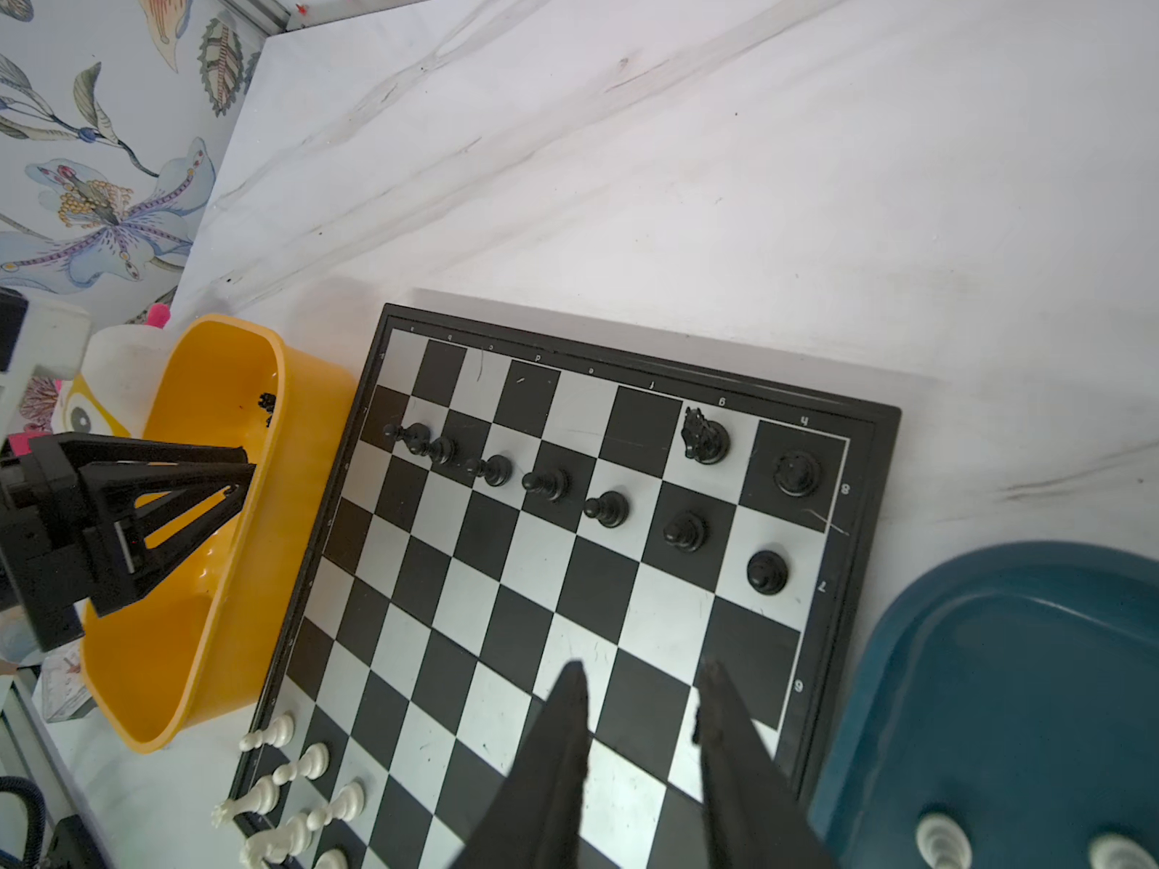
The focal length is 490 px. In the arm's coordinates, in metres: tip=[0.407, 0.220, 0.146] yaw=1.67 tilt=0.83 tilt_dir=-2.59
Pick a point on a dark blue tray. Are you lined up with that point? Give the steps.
Dark blue tray: at (1084, 692)
Spot straight below the gripper: (754, 615)
Offset right in the picture ≈ 0.104 m
Offset up in the picture ≈ -0.019 m
Picture right, in the arm's axes = (cos(yaw), sin(yaw)) = (cos(1.67), sin(1.67)) = (-0.099, 0.995)
Picture up, in the arm's axes = (-sin(yaw), cos(yaw)) = (-0.995, -0.099)
Move = offset right × picture right + offset up × picture up = 0.104 × (-0.099, 0.995) + (-0.019) × (-0.995, -0.099) = (0.009, 0.105) m
New position = tip + move = (0.407, 0.220) + (0.009, 0.105) = (0.416, 0.325) m
Length of the move = √(0.009² + 0.105²) = 0.105 m
Lined up (within 0.02 m)? 0.105 ≥ 0.02, so no
